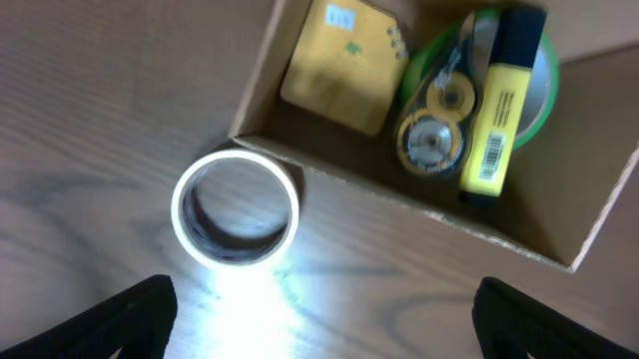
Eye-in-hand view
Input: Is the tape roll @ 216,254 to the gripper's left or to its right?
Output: left
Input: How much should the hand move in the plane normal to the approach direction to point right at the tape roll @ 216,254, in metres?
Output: 0.08 m to the left and 0.09 m down
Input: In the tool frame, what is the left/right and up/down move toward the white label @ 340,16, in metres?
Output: 0.01 m to the right and 0.08 m up
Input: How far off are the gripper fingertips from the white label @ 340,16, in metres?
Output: 0.20 m
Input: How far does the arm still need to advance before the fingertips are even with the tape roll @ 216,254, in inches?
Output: 5 in
